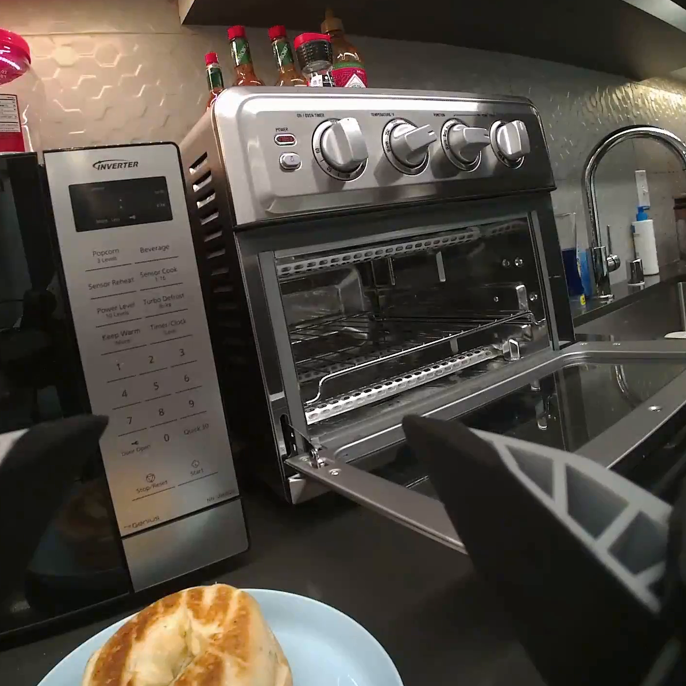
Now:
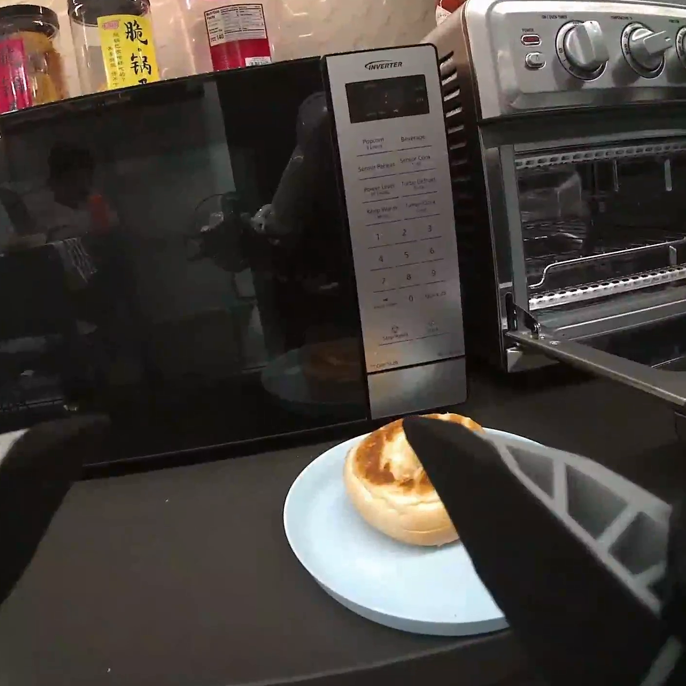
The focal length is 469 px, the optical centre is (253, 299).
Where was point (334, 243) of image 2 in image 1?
[63, 378]
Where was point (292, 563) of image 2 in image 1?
out of view
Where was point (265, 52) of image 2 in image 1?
[18, 146]
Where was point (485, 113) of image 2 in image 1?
[240, 219]
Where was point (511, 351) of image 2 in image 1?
[293, 480]
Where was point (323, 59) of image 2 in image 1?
[41, 156]
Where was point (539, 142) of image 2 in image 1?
[301, 247]
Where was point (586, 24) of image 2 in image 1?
[343, 122]
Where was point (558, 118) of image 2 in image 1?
[319, 221]
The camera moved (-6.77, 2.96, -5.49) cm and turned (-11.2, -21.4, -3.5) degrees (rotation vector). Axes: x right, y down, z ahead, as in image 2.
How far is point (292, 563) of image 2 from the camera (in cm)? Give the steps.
In image 1: out of view, so can't triangulate
Depth by eye ≈ 26.5 cm
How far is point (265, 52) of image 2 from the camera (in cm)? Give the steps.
In image 1: (18, 146)
Lens distortion: too large to triangulate
Depth by eye ≈ 55.8 cm
